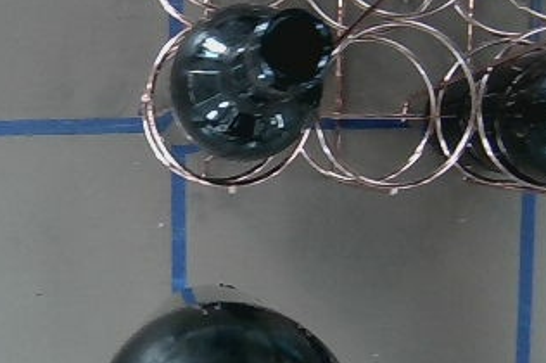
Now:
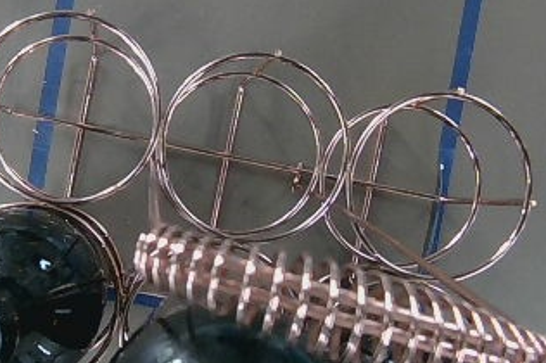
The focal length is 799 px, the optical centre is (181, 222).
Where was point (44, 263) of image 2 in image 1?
hidden
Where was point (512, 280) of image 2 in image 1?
out of view
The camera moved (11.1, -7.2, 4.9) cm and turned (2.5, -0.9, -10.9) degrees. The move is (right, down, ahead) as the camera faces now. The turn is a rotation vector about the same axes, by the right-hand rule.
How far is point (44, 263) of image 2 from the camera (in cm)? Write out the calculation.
Match in image 1: hidden, so can't triangulate
Depth by eye ≈ 29.7 cm
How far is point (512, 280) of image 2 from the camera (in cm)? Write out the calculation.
Match in image 1: out of view, so can't triangulate
Depth by eye ≈ 47.9 cm
